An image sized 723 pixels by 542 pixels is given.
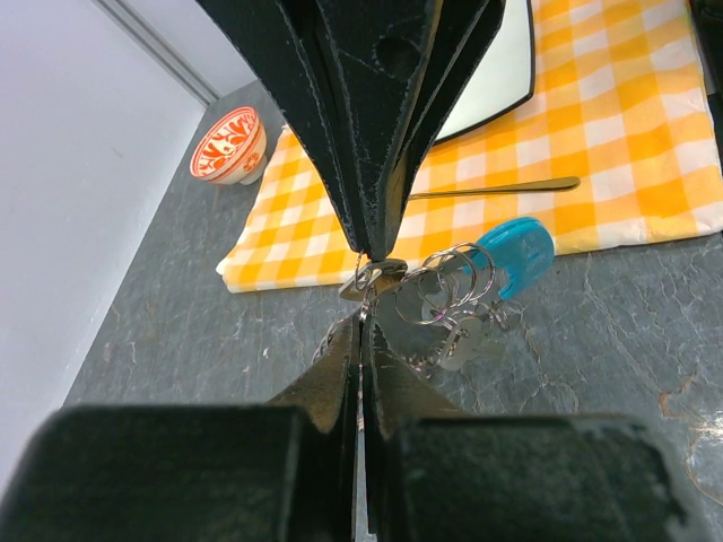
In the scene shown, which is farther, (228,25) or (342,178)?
(342,178)

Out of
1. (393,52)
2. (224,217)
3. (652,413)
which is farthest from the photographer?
(224,217)

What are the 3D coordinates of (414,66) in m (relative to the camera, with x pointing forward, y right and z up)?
(0.076, 0.008, 0.035)

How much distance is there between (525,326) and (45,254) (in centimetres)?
63.2

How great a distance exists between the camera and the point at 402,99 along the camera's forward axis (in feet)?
0.275

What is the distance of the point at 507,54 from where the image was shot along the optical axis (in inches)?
15.94

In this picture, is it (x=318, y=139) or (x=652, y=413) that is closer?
(x=318, y=139)

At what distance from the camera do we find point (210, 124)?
77.3 centimetres

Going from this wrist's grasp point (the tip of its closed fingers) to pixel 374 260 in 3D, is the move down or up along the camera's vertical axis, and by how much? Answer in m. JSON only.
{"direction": "up", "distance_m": 0.023}

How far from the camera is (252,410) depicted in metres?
0.034

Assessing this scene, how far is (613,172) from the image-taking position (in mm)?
304

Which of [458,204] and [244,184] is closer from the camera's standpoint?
[458,204]

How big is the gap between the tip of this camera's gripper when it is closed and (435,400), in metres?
0.068

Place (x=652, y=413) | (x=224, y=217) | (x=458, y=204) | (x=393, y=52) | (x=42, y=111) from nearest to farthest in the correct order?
(x=393, y=52) < (x=652, y=413) < (x=458, y=204) < (x=224, y=217) < (x=42, y=111)

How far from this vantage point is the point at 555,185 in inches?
12.81

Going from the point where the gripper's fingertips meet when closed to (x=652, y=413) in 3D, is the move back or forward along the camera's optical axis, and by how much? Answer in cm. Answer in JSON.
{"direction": "forward", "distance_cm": 8.3}

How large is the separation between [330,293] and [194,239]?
27.9 cm

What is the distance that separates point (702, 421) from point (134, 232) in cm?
73.5

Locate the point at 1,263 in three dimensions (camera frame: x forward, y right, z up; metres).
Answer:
(0.561, -0.469, 0.011)

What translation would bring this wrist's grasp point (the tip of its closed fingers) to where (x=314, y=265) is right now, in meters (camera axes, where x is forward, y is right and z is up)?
(0.272, -0.049, 0.025)

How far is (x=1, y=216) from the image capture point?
56.8cm

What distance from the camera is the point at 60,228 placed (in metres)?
0.622

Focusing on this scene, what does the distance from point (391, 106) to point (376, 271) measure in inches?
2.70

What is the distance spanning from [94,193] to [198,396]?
1.371 feet

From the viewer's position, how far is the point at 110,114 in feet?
2.301

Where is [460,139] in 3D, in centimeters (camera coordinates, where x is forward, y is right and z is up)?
(40.4, 8.4, 12.1)

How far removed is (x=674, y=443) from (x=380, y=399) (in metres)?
0.215
